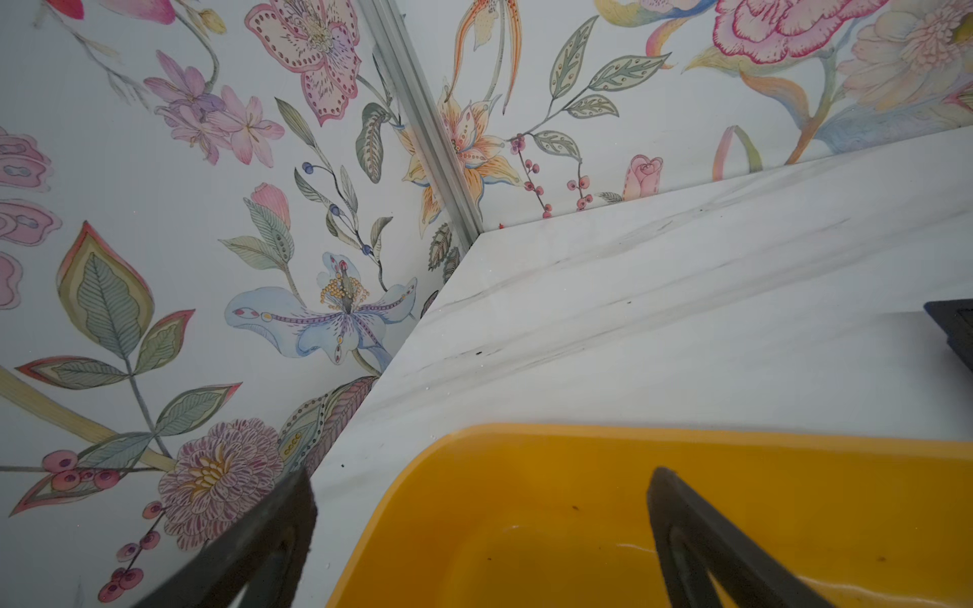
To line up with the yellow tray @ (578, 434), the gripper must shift right.
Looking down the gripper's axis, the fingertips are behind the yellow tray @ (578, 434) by 1.7 inches.
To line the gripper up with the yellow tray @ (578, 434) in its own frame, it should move 1.7 inches to the right and 1.1 inches down.
